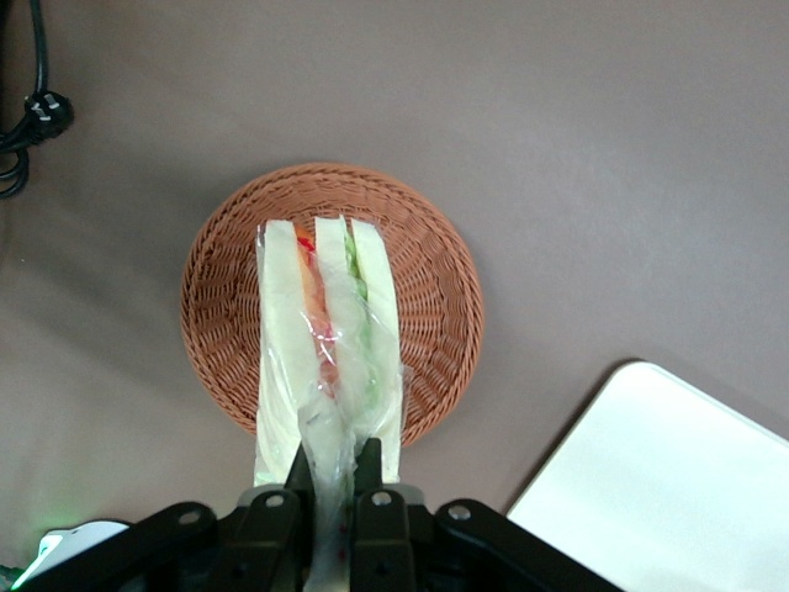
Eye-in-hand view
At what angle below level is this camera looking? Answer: around 76°
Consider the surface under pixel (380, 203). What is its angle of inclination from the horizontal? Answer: around 58°
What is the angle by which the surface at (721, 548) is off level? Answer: around 0°
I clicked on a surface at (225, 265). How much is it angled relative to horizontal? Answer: around 61°
